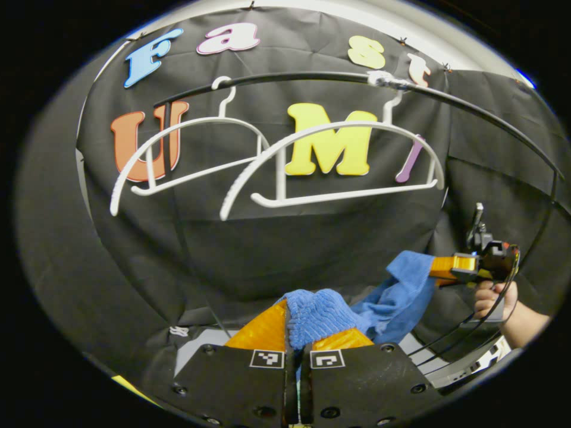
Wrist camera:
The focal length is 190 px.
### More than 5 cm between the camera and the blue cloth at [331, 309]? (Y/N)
Y

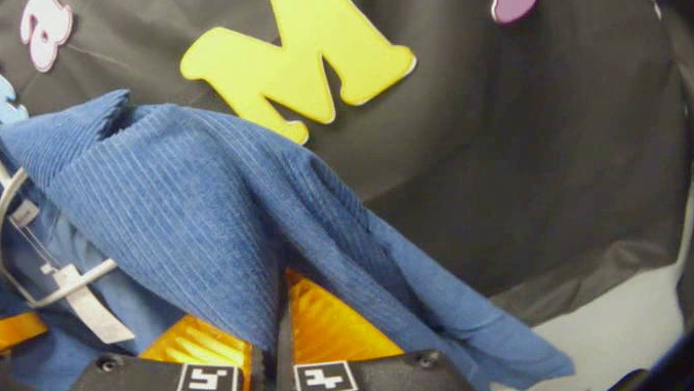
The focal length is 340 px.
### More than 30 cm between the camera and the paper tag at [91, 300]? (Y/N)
N

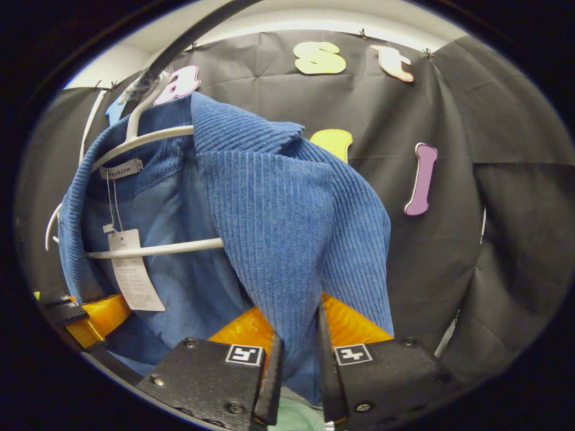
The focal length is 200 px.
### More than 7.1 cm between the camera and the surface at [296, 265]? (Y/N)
Y

